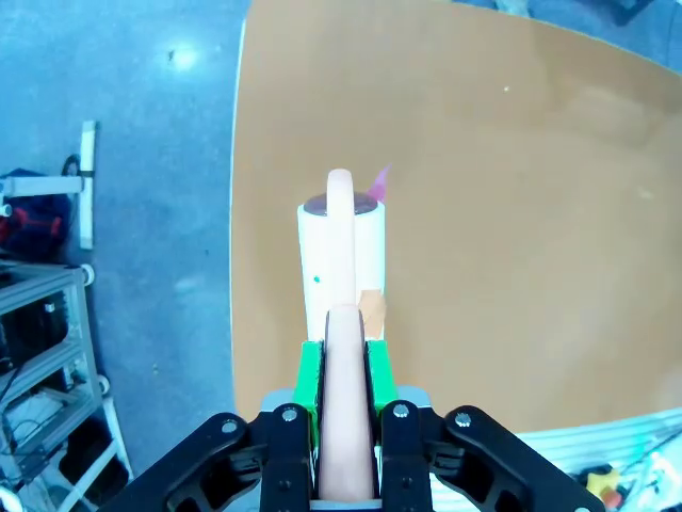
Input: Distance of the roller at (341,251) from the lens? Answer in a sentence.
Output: Relative to the camera, the roller at (341,251) sits at a depth of 15.3 cm.
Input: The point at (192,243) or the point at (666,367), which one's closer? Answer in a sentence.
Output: Of the point at (666,367) and the point at (192,243), the lower depth value goes to the point at (666,367).
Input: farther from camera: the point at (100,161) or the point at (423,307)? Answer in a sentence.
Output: Checking the point at (100,161) against the point at (423,307), the farther from the camera turns out to be the point at (100,161).
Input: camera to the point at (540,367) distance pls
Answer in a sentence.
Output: From the lens, the point at (540,367) is about 49.1 cm away.
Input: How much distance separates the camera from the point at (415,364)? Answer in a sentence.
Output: The point at (415,364) has a depth from the camera of 49.4 cm.
